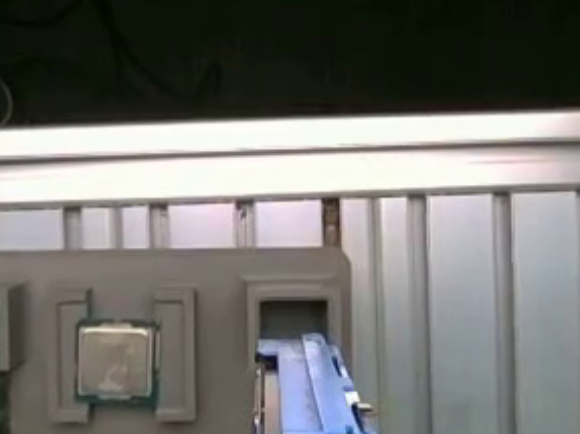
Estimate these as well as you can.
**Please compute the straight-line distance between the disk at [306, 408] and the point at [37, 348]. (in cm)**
about 20.4cm

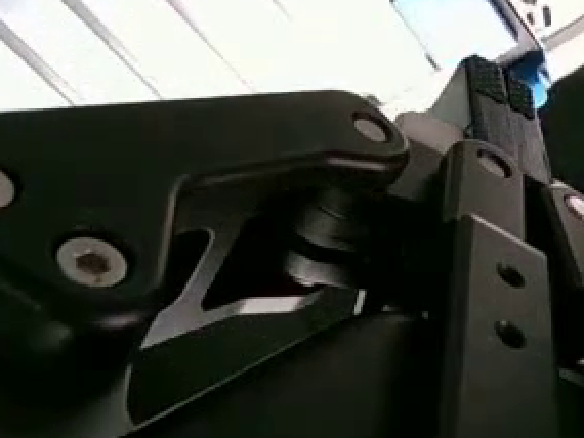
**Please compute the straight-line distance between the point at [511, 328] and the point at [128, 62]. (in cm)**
about 34.1cm

